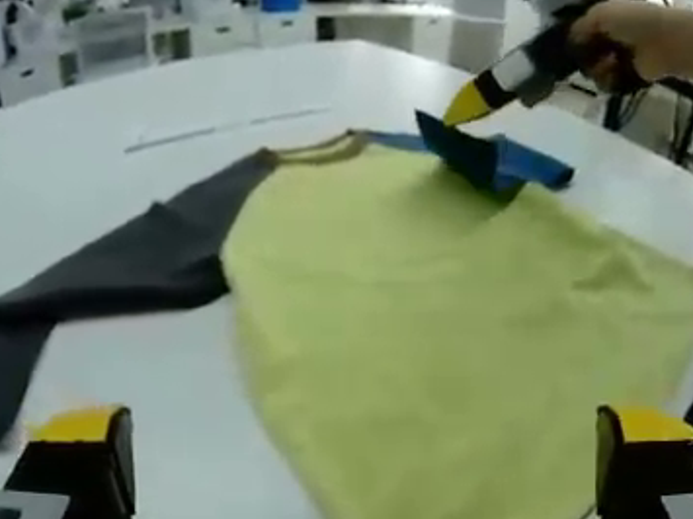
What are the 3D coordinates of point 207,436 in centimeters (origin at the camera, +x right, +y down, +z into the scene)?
(-7.1, 9.0, 18.9)

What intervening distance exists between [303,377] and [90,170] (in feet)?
1.275

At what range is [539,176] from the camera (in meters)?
0.422

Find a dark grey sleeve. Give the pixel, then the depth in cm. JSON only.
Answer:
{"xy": [92, 295], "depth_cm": 24.9}

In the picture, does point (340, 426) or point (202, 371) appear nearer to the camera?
point (340, 426)

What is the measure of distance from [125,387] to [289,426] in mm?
99

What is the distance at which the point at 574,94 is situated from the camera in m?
4.074

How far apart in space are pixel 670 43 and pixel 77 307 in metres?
0.452

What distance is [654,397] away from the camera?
0.651 ft

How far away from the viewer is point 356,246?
0.312 metres

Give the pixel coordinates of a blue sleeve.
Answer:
(502, 159)

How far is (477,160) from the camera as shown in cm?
36.0

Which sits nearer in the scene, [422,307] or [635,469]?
[635,469]

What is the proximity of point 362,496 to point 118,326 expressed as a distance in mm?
185

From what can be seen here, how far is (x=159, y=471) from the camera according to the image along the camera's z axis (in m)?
0.170

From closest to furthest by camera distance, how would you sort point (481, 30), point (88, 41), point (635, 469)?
point (635, 469) < point (88, 41) < point (481, 30)

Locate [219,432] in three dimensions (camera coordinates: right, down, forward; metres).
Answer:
(-0.065, 0.089, 0.192)

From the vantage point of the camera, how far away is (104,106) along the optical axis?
24.96 inches

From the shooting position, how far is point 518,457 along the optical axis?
0.180m
